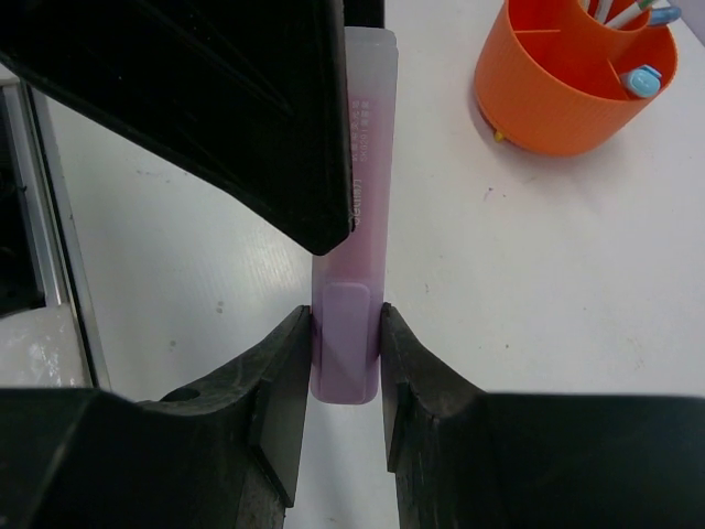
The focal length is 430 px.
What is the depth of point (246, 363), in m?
0.094
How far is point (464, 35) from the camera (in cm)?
46.0
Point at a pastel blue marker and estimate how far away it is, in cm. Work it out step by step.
Pixel: (642, 82)
Edge pixels: (637, 68), (649, 97)
Size in pixels = sqrt((649 - 637)^2 + (97 - 68)^2) = 31 px
Actual size ≈ 2.3 cm
Depth = focal length * actual size / size in pixels = 430 * 2.3 / 31 = 31.9 cm
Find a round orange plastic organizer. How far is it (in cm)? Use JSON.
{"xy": [552, 96], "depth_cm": 33.2}
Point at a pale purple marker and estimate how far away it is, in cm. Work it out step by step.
Pixel: (348, 276)
Edge pixels: (341, 402), (363, 28)
Size in pixels = sqrt((363 - 341)^2 + (402 - 28)^2) = 375 px
Actual size ≈ 12.3 cm
Depth = focal length * actual size / size in pixels = 430 * 12.3 / 375 = 14.1 cm
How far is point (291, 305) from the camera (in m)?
0.327
